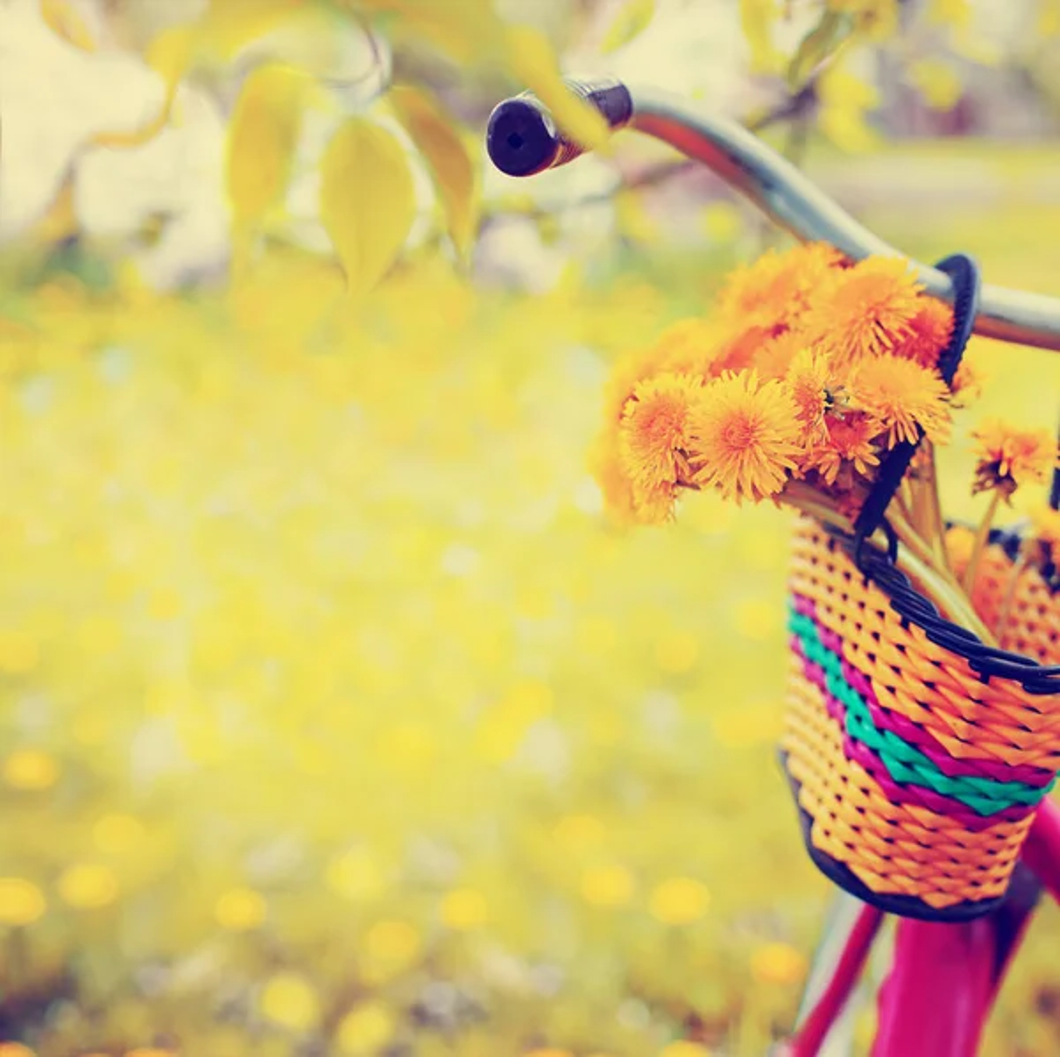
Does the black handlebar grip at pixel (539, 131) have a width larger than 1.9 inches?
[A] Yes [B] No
[B] No
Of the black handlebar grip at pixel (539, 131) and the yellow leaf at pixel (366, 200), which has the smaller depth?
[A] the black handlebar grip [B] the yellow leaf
[B] the yellow leaf
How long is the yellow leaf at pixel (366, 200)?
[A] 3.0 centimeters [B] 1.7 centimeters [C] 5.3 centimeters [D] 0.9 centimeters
[C] 5.3 centimeters
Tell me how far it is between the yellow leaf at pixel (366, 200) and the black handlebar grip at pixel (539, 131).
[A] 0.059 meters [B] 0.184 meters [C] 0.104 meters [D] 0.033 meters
[C] 0.104 meters
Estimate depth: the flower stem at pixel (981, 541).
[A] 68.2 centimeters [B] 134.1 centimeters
[A] 68.2 centimeters
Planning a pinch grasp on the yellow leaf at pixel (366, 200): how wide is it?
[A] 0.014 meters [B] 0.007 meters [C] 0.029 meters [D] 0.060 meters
[C] 0.029 meters
